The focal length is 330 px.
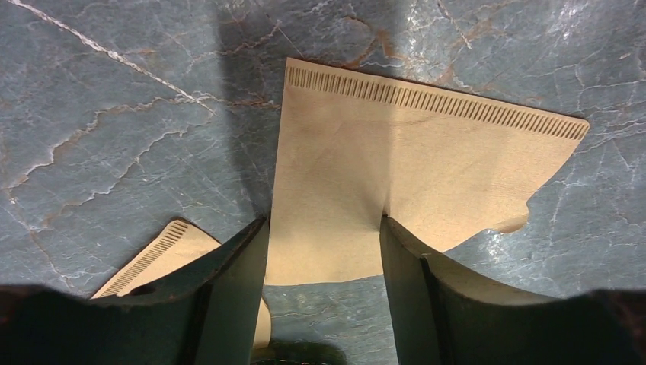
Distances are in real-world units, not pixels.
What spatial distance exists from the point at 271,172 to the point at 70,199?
3.51 inches

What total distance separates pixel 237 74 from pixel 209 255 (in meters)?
0.059

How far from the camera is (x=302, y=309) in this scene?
19.2 cm

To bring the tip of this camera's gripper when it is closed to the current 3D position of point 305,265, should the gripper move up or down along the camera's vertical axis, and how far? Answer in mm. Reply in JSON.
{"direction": "down", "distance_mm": 23}

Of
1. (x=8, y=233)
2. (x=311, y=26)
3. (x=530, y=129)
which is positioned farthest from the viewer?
(x=8, y=233)

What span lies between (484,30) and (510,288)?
0.078m

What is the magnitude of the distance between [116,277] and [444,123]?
6.81 inches

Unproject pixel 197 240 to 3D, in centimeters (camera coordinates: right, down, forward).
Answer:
(-6.1, 2.7, 15.3)

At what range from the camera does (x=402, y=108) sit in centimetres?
11.6

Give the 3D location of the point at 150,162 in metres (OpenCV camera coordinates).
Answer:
(-0.070, -0.008, 0.129)

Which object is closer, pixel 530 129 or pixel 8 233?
pixel 530 129

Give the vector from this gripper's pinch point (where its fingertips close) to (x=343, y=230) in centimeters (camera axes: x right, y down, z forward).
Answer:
(0.9, 0.3, 0.2)

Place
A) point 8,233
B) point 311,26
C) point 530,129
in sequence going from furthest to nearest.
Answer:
point 8,233
point 530,129
point 311,26

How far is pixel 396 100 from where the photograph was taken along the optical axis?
11.5 cm

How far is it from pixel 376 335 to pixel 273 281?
85 mm

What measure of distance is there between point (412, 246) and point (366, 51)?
0.064 meters

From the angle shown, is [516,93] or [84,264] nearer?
[516,93]

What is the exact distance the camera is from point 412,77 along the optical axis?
111 millimetres

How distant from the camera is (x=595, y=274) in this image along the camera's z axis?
178 millimetres

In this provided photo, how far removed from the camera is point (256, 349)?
21.2cm

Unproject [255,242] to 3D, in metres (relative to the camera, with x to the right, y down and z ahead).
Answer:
(-0.026, 0.021, 0.118)

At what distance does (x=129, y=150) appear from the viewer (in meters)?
0.126

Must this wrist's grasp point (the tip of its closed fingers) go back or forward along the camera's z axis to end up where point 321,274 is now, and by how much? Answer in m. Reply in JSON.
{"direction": "forward", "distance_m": 0.022}

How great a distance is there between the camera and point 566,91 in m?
0.115

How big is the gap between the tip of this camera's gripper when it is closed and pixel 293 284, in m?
0.047

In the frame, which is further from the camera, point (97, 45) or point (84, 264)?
point (84, 264)

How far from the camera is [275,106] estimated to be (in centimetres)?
11.6
